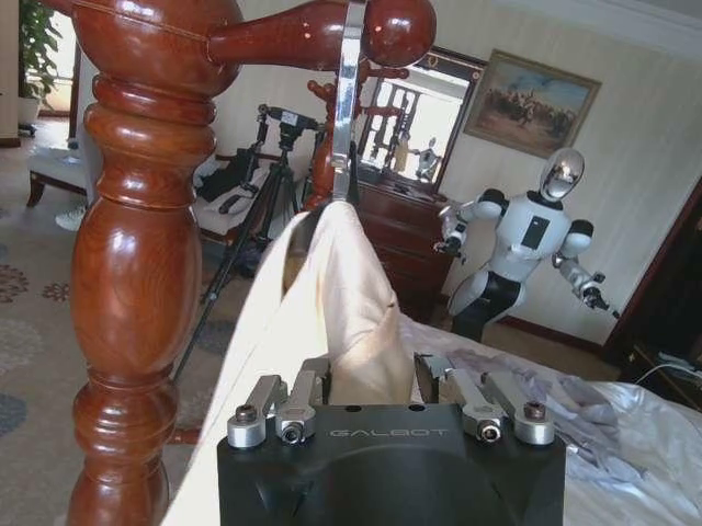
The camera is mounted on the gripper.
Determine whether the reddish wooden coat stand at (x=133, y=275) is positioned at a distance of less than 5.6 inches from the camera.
no
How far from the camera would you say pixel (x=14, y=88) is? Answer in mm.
approx. 3992 millimeters
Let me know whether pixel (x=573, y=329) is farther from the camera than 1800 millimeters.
yes
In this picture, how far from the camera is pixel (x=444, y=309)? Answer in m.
approx. 3.62 meters
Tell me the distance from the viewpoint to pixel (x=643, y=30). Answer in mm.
approx. 2945 millimeters
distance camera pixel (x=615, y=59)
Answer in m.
approx. 3.02 meters
